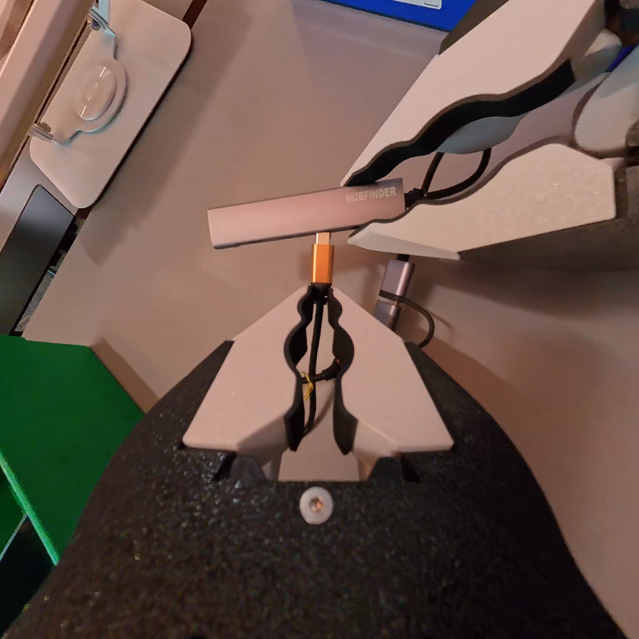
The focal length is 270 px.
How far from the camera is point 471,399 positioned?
2.98 inches

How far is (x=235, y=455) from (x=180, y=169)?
29.6 cm

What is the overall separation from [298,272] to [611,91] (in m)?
0.174

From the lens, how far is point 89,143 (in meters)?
0.309

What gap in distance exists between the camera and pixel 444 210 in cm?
10.2

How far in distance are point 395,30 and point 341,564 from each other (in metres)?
0.316

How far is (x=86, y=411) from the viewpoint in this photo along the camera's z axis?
0.209 meters

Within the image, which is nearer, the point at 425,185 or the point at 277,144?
the point at 425,185

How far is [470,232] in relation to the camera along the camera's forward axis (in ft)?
0.318

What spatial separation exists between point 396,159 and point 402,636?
14.6 cm

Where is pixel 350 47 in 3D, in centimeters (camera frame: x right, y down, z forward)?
(2.6, -22.2, 22.1)

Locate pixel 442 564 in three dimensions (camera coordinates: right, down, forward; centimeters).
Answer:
(2.0, 3.9, 4.3)

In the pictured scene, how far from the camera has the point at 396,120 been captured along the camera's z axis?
0.110 m

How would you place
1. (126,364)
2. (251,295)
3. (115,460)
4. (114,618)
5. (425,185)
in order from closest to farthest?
1. (114,618)
2. (115,460)
3. (425,185)
4. (251,295)
5. (126,364)

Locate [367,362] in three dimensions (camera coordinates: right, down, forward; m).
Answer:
(0.015, 0.014, 0.087)

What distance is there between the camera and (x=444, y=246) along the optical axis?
4.11 inches

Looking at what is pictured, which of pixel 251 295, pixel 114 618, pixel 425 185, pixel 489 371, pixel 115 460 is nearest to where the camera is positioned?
pixel 114 618

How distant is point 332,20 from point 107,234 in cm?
29.4

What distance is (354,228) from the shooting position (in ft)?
0.470

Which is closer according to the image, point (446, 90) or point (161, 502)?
point (161, 502)

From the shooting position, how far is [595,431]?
5.92 inches

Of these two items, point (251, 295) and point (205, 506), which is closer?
point (205, 506)

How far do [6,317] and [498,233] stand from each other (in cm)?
50.4
